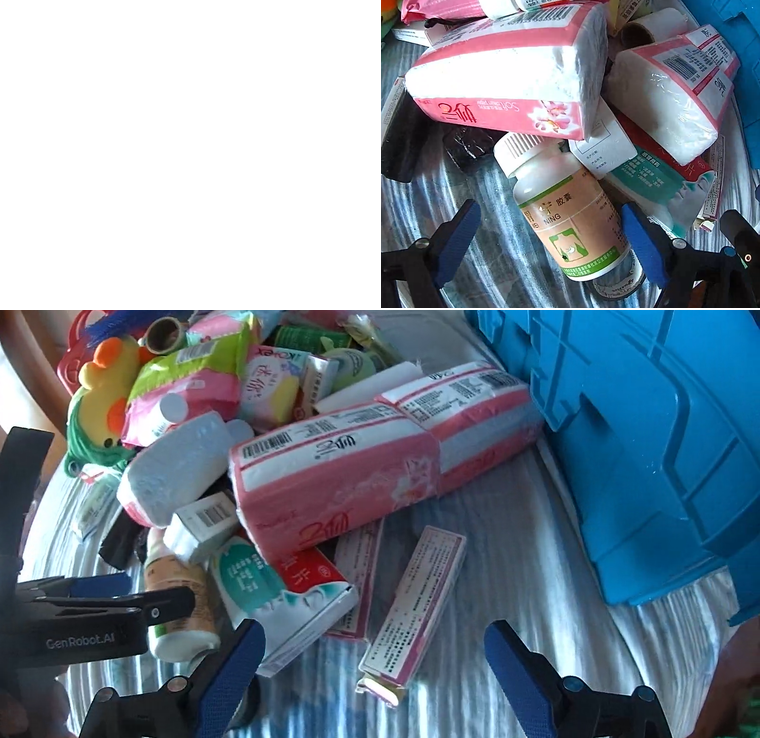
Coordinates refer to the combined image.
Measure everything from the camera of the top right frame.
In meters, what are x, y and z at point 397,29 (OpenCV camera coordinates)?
(-0.180, -0.134, 0.119)

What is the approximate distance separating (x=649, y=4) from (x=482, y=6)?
0.210 meters

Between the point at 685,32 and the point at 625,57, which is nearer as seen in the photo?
the point at 625,57

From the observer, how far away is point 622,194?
139 mm

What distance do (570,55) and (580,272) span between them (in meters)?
0.112

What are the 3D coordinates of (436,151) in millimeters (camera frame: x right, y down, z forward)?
(-108, -2, 136)

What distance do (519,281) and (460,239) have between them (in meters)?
0.081

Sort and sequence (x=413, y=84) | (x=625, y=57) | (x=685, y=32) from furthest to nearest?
(x=685, y=32), (x=625, y=57), (x=413, y=84)

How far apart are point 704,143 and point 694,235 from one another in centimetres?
12.7

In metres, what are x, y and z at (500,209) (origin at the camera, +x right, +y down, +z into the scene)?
(-0.052, 0.042, 0.140)

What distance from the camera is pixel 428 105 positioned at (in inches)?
3.85

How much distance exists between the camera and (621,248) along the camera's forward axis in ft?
0.352

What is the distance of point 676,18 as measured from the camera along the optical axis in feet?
0.597

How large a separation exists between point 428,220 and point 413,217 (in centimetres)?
1.5

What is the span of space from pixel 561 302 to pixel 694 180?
149mm

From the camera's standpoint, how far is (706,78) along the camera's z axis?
11.9 cm

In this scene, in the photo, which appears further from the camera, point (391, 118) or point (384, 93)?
point (384, 93)

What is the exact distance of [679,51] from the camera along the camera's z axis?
13.3cm

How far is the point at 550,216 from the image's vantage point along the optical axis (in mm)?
105

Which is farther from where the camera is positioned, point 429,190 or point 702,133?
point 429,190

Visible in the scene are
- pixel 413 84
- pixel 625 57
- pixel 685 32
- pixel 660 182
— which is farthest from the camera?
pixel 685 32

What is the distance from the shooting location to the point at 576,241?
10.2 centimetres

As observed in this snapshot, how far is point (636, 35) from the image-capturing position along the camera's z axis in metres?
0.179
